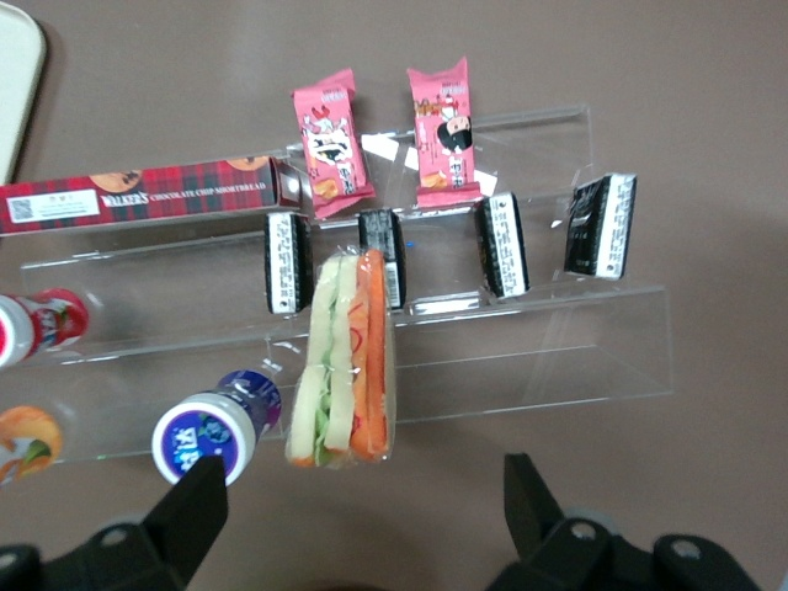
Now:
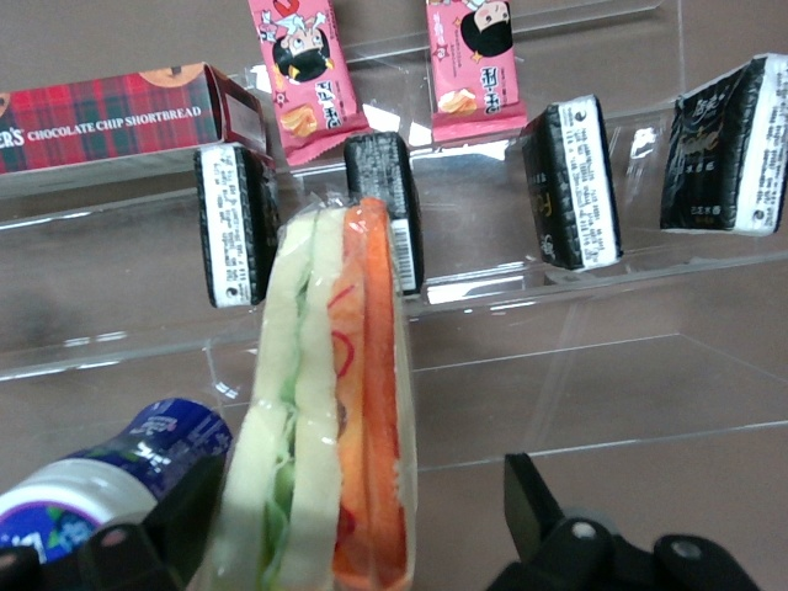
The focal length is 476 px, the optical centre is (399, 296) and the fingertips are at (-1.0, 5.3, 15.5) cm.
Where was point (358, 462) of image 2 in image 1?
[363, 394]
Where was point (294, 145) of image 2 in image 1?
[321, 204]
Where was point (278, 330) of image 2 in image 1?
[320, 326]
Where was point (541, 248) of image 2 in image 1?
[483, 281]
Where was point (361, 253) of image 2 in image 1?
[367, 283]
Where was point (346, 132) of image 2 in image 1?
[357, 196]
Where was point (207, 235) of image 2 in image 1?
[269, 268]
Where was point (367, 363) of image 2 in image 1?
[369, 345]
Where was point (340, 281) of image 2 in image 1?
[355, 300]
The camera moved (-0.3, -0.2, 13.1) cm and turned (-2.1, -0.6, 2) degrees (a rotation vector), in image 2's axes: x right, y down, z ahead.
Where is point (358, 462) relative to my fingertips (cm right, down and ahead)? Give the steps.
Same point in image 1: (363, 394)
Lens distortion: small
With the camera's turn undone = (363, 394) rotated by (2.1, 0.6, -2) degrees = (371, 377)
Disparity in y = 377 - 462 = -85 px
Pixels from centre = 377 - 296 = 81 px
Depth = (focal length × move down - pixels from centre × move ahead) / disparity = (476 × (-0.2) - 81 × 13.1) / (-85) = (-95.2 - 1061.1) / (-85) = -1156.3 / (-85) = 13.6 cm
Right of the camera = (x - centre x) × depth / focal length = (358 - 399) × 13.6 / 476 = -1.2 cm
Down from the camera = (y - centre y) × depth / focal length = (462 - 296) × 13.6 / 476 = 4.7 cm
From the fingertips = (right, down, depth) - fingertips = (-1.2, 4.7, 13.6) - (-1.0, 5.3, 15.5) = (-0.2, -0.6, -1.9) cm
Would closing now pinch that exact spot? yes
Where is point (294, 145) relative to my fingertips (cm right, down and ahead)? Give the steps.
Same point in image 1: (321, 204)
Lens distortion: small
With the camera's turn undone = (321, 204) rotated by (2.1, 0.6, -2) degrees = (322, 189)
Disparity in y = 189 - 145 = 44 px
Pixels from centre = 189 - 296 = -107 px
Depth = (focal length × move down - pixels from centre × move ahead) / disparity = (476 × (-0.2) - (-107) × 13.1) / 44 = (-95.2 - (-1401.7)) / 44 = 1306.5 / 44 = 29.7 cm
Right of the camera = (x - centre x) × depth / focal length = (294 - 399) × 29.7 / 476 = -6.6 cm
Down from the camera = (y - centre y) × depth / focal length = (145 - 296) × 29.7 / 476 = -9.4 cm
From the fingertips = (right, down, depth) - fingertips = (-6.6, -9.4, 29.7) - (-1.0, 5.3, 15.5) = (-5.6, -14.7, 14.2) cm
Would closing now pinch that exact spot? no
